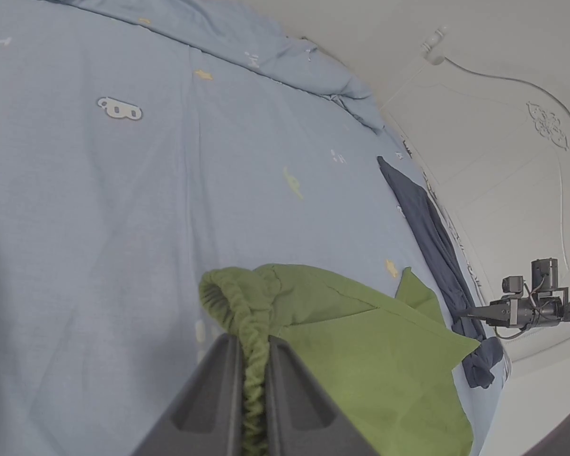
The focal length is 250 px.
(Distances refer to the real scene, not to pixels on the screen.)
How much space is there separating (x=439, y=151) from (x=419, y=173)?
6.03 inches

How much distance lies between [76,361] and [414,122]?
1.340m

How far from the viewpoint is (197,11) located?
0.384 meters

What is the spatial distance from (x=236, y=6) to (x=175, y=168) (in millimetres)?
648

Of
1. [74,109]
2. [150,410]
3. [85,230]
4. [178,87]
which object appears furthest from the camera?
[178,87]

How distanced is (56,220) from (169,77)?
264 millimetres

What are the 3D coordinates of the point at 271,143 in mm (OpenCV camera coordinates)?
(-19, -129, 358)

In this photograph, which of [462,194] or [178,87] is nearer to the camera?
[178,87]

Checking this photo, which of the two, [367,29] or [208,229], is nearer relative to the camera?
[208,229]

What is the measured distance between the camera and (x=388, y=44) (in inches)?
47.99

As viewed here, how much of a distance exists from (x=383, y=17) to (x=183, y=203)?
1869 mm

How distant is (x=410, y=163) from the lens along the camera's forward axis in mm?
936

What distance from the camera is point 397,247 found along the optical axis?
0.457m

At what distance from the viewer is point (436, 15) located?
36.59 inches

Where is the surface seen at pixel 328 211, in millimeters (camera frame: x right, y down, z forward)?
(63, -24, 358)

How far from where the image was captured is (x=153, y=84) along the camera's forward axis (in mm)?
260

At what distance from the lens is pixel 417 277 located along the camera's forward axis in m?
0.463

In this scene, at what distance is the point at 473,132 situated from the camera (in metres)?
0.832

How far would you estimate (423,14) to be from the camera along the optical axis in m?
0.998

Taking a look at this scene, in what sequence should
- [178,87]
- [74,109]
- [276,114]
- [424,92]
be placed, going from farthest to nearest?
[424,92] → [276,114] → [178,87] → [74,109]

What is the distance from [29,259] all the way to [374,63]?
5.834 feet

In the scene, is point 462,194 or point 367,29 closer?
point 462,194

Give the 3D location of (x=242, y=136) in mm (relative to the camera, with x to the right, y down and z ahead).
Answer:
(-57, -127, 322)
